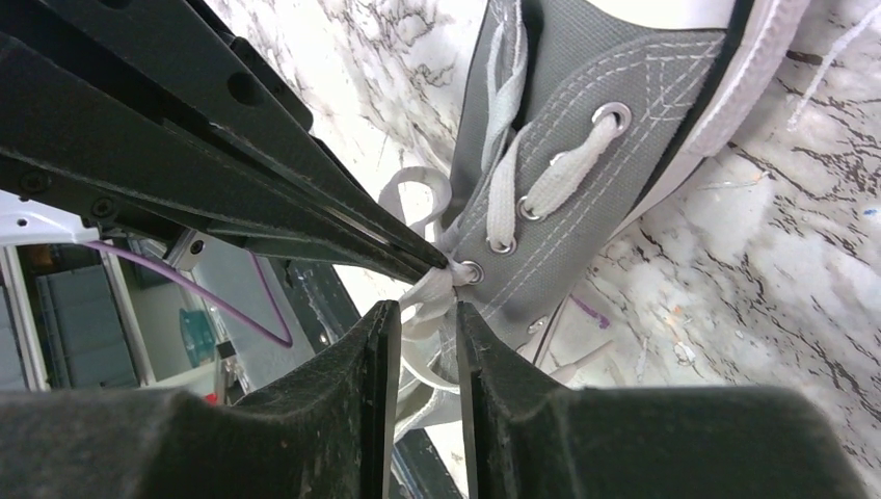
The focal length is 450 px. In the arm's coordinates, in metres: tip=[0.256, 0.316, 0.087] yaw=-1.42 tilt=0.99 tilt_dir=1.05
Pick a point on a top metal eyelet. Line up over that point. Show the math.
Top metal eyelet: at (477, 271)
Going straight down, the gripper lands at: (562, 259)
Error right in the image: about 0.007 m (measured in the arm's xy plane; from this camera angle, the point appears left of the landing spot)
Error up in the image: about 0.011 m (measured in the arm's xy plane; from this camera angle, the point appears below the landing spot)
Image right, in the arm's axes = (cos(yaw), sin(yaw)) = (cos(-1.42), sin(-1.42)) = (0.150, -0.989)
Image up, in the arm's axes = (-sin(yaw), cos(yaw)) = (0.989, 0.150)
Move = error right * image right + error up * image up = 0.007 * (0.150, -0.989) + 0.011 * (0.989, 0.150) = (0.012, -0.005) m
Target = tip + move = (0.256, 0.316) + (0.012, -0.005) = (0.268, 0.311) m
Distance to move = sqrt(0.012^2 + (-0.005)^2) = 0.013 m
Lined up before the move (within 0.02 m)? 0.013 < 0.02, so yes
